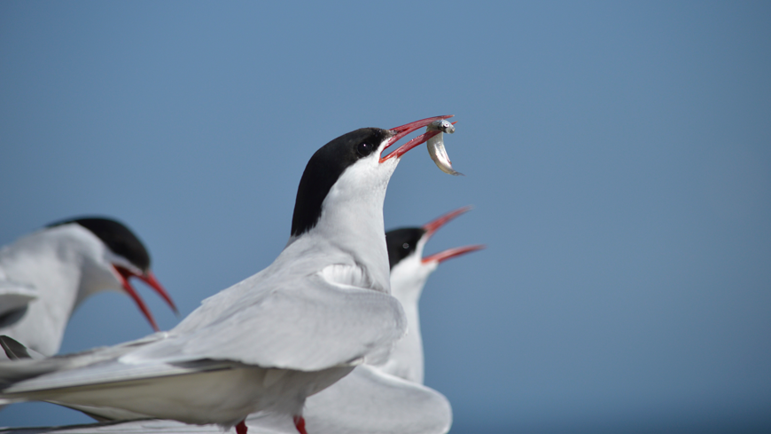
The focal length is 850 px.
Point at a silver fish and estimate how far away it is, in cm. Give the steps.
Location: (440, 145)
Endpoints: (436, 121), (445, 172)
Size in the image = sqrt((445 - 436)^2 + (172 - 121)^2) = 52 px
Real size: about 2.5 cm
Depth = focal length * real size / size in the image = 850 * 2.5 / 52 = 40.9 cm
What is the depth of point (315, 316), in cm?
30.9
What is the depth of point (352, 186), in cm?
38.6
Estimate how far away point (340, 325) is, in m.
0.31
